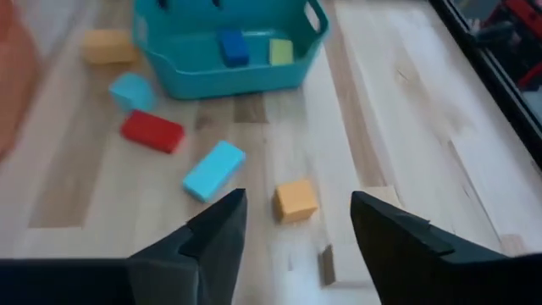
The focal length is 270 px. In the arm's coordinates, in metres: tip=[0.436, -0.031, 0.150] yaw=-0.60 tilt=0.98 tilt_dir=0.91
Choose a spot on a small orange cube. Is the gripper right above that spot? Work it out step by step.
Small orange cube: at (295, 201)
Where the gripper would land: (270, 278)
Offset right in the image ≈ 0.019 m
Offset up in the image ≈ 0.058 m
Image right, in the arm's axes = (cos(yaw), sin(yaw)) = (cos(-0.60), sin(-0.60)) = (0.825, -0.565)
Image up, in the arm's axes = (-sin(yaw), cos(yaw)) = (0.565, 0.825)
Move = offset right · image right + offset up · image up = 0.019 · (0.825, -0.565) + 0.058 · (0.565, 0.825) = (0.048, 0.037) m
New position = tip + move = (0.436, -0.031) + (0.048, 0.037) = (0.484, 0.006) m
Distance to move = √(0.048² + 0.037²) = 0.061 m
Lined up (within 0.02 m)? 0.061 ≥ 0.02, so no
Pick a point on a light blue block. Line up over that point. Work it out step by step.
Light blue block: at (214, 169)
Where the gripper would land: (270, 278)
Offset right in the image ≈ -0.057 m
Offset up in the image ≈ 0.092 m
Image right, in the arm's axes = (cos(yaw), sin(yaw)) = (cos(-0.60), sin(-0.60)) = (0.825, -0.565)
Image up, in the arm's axes = (-sin(yaw), cos(yaw)) = (0.565, 0.825)
Move = offset right · image right + offset up · image up = -0.057 · (0.825, -0.565) + 0.092 · (0.565, 0.825) = (0.005, 0.108) m
New position = tip + move = (0.436, -0.031) + (0.005, 0.108) = (0.441, 0.077) m
Distance to move = √(0.005² + 0.108²) = 0.108 m
Lined up already (within 0.02 m)? 0.108 ≥ 0.02, so no
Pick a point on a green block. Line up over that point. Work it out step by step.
Green block: at (281, 52)
Where the gripper would land: (270, 278)
Offset right in the image ≈ 0.008 m
Offset up in the image ≈ 0.276 m
Image right, in the arm's axes = (cos(yaw), sin(yaw)) = (cos(-0.60), sin(-0.60)) = (0.825, -0.565)
Image up, in the arm's axes = (-sin(yaw), cos(yaw)) = (0.565, 0.825)
Move = offset right · image right + offset up · image up = 0.008 · (0.825, -0.565) + 0.276 · (0.565, 0.825) = (0.163, 0.223) m
New position = tip + move = (0.436, -0.031) + (0.163, 0.223) = (0.599, 0.192) m
Distance to move = √(0.163² + 0.223²) = 0.276 m
Lined up already (within 0.02 m)? 0.276 ≥ 0.02, so no
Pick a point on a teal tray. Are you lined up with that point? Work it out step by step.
Teal tray: at (229, 47)
Where the gripper would land: (270, 278)
Offset right in the image ≈ -0.061 m
Offset up in the image ≈ 0.272 m
Image right, in the arm's axes = (cos(yaw), sin(yaw)) = (cos(-0.60), sin(-0.60)) = (0.825, -0.565)
Image up, in the arm's axes = (-sin(yaw), cos(yaw)) = (0.565, 0.825)
Move = offset right · image right + offset up · image up = -0.061 · (0.825, -0.565) + 0.272 · (0.565, 0.825) = (0.103, 0.259) m
New position = tip + move = (0.436, -0.031) + (0.103, 0.259) = (0.539, 0.228) m
Distance to move = √(0.103² + 0.259²) = 0.279 m
Lined up (within 0.02 m)? 0.279 ≥ 0.02, so no
